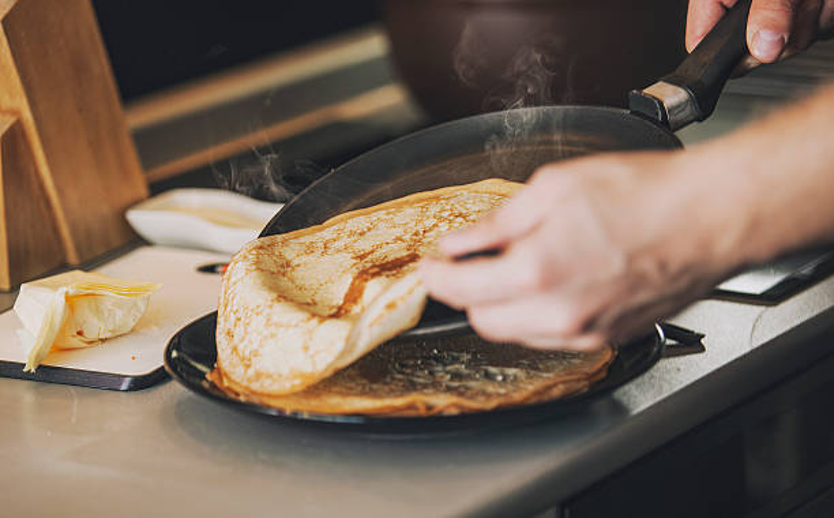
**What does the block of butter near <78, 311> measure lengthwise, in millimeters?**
88 mm

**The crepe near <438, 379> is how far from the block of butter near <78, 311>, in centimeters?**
25.7 cm

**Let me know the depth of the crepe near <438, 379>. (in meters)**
0.791 m

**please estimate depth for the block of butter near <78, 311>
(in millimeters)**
912 mm

